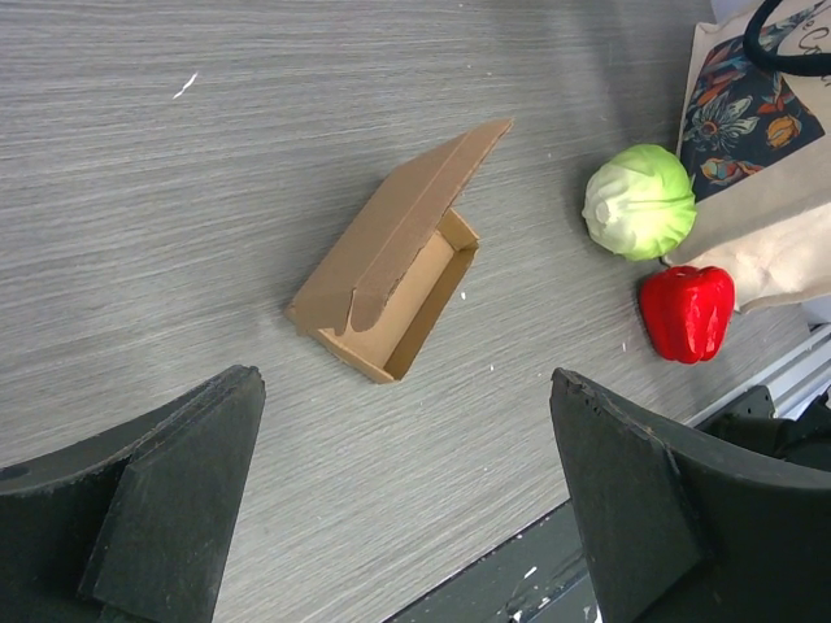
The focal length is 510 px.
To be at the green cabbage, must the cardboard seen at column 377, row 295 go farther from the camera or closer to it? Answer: Farther.
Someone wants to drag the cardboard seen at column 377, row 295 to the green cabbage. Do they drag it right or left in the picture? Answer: Right.
